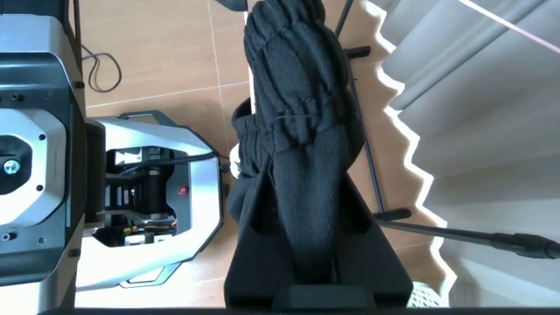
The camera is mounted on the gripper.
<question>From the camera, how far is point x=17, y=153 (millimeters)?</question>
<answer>about 354 mm</answer>
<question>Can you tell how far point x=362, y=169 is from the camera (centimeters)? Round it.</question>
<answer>about 125 cm</answer>
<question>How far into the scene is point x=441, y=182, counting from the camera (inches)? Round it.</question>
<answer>about 45 in</answer>
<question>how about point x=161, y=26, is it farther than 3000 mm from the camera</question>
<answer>no</answer>
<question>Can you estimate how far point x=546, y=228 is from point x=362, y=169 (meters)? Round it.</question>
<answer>about 0.64 m</answer>
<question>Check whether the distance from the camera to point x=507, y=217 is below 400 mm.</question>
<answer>no</answer>
